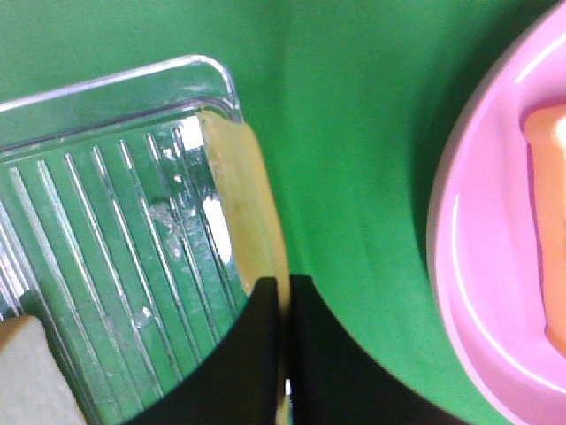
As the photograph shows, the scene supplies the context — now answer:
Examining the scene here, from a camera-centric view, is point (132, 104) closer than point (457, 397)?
Yes

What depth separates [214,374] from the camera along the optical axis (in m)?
0.073

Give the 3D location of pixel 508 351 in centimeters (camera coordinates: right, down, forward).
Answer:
(10.5, 7.3, 20.3)

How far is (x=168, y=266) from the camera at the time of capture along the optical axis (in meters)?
0.190

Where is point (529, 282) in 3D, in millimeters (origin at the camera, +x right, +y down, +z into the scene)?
(111, 40, 197)

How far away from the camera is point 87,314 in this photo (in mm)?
193

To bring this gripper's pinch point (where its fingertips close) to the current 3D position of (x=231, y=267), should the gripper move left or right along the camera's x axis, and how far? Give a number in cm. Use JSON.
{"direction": "left", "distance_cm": 2.2}

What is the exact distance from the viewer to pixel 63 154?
0.573ft

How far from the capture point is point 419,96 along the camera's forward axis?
17.8cm

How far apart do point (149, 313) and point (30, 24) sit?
125mm

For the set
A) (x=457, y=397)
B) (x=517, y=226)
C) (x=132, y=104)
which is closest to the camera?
(x=132, y=104)

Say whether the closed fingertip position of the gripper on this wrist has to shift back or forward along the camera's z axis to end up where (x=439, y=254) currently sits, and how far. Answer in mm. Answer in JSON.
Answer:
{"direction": "forward", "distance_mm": 43}

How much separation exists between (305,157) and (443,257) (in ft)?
0.218

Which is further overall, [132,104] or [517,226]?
[517,226]

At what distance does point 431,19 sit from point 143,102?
0.381ft

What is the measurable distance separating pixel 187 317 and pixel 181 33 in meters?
0.120

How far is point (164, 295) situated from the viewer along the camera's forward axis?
0.633 ft

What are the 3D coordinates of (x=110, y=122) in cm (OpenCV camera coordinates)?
(-6.7, -2.8, 17.2)

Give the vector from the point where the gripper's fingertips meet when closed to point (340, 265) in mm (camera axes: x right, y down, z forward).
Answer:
(26, 0, 74)

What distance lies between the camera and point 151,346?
0.199 metres

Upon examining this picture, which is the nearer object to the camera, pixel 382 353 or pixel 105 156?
pixel 105 156

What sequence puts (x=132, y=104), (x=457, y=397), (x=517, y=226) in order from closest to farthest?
(x=132, y=104)
(x=517, y=226)
(x=457, y=397)

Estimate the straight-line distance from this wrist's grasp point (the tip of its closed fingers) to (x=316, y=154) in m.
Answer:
0.079

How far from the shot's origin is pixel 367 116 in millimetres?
179

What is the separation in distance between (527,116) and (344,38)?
0.260ft

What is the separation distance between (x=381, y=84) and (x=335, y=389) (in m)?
0.135

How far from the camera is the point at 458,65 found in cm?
17.6
